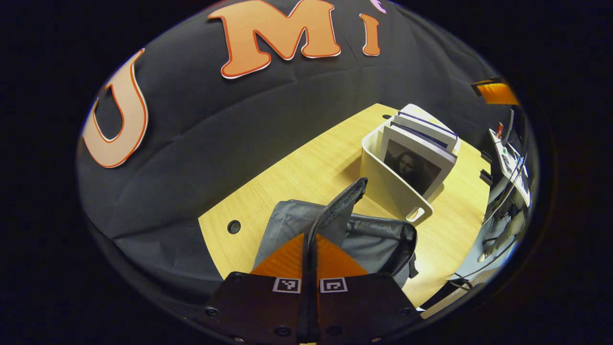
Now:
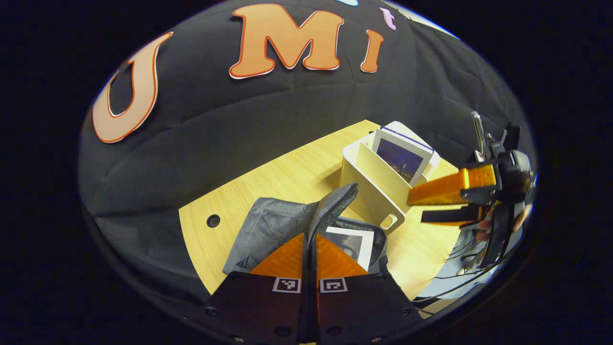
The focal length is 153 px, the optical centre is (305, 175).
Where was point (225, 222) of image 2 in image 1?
[246, 227]
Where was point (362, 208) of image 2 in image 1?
[390, 202]
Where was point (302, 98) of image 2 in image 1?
[308, 89]
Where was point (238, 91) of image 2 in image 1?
[236, 91]
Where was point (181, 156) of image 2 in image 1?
[189, 167]
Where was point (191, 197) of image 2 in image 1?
[208, 205]
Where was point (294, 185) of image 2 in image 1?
[313, 181]
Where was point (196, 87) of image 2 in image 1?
[188, 95]
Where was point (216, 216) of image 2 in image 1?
[236, 222]
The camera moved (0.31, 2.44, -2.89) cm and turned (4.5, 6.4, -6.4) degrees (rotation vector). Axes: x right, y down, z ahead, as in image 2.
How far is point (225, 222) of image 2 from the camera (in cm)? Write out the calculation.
Match in image 1: (246, 227)
Lens distortion: too large to triangulate
Depth ≈ 43.7 cm
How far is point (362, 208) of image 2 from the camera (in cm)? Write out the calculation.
Match in image 1: (390, 202)
Lens distortion: too large to triangulate
Depth ≈ 41.3 cm
